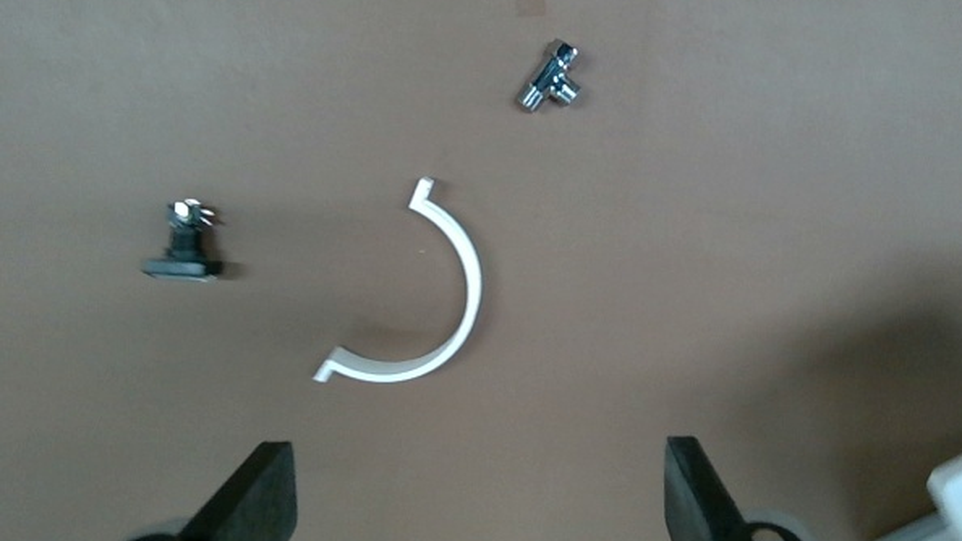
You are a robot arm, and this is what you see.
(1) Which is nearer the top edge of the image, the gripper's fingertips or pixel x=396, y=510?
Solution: the gripper's fingertips
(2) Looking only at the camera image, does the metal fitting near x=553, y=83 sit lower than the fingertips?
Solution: no
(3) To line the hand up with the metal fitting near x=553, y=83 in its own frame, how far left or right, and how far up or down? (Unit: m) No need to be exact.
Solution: 0.03 m right / 0.14 m up
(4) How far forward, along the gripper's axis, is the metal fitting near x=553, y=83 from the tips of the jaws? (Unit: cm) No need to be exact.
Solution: 34 cm
